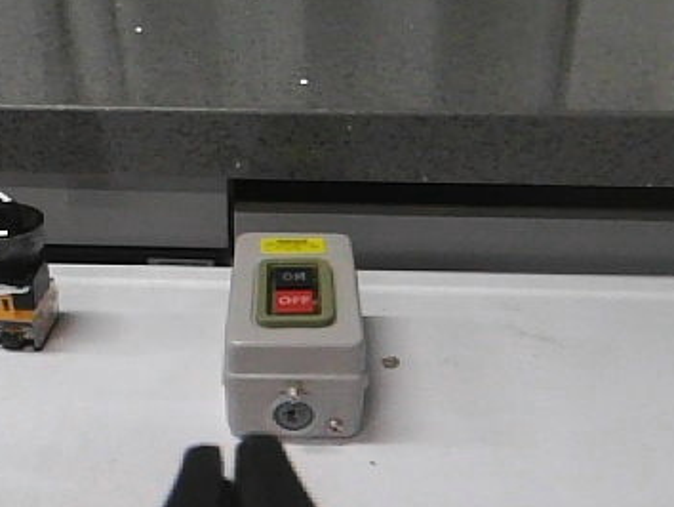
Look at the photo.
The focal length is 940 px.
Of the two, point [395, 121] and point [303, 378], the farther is point [395, 121].
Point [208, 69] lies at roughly 550 millimeters from the camera.
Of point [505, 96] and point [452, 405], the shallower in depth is point [452, 405].
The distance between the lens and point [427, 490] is 380 millimeters.
